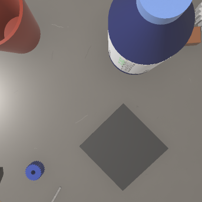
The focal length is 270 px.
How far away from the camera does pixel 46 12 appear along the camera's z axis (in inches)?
13.41

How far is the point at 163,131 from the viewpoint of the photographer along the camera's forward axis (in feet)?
1.11

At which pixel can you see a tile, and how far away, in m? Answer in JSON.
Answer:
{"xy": [123, 146], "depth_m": 0.336}

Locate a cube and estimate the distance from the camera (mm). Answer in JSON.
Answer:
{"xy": [194, 37], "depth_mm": 318}

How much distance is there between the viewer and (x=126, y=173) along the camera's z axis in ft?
1.10

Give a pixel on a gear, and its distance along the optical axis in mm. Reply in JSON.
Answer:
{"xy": [35, 170], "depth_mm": 327}

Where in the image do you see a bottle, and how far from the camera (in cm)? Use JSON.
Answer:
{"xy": [156, 7], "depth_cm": 15.4}

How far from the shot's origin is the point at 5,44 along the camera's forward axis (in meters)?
0.25
